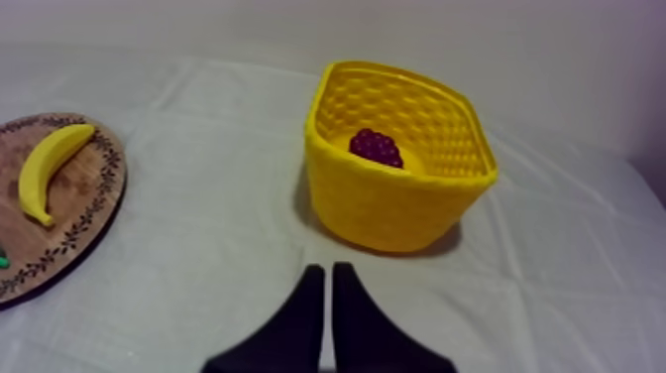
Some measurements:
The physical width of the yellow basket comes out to 6.2 inches.
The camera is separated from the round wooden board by 10.6 inches.
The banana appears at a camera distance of 13.4 inches.
